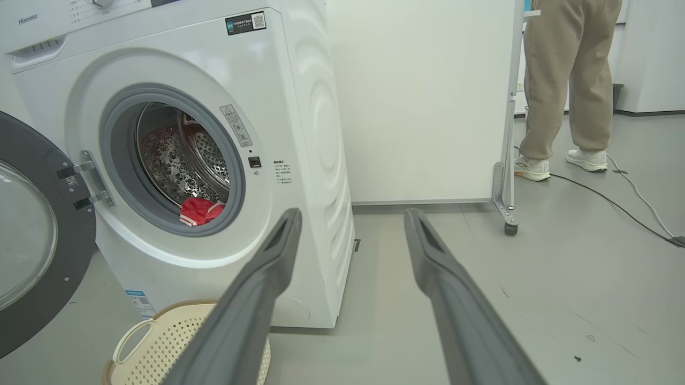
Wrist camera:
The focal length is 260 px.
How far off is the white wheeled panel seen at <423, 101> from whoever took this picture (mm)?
1007
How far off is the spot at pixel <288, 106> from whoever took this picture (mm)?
464
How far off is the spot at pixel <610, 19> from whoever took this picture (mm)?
1068
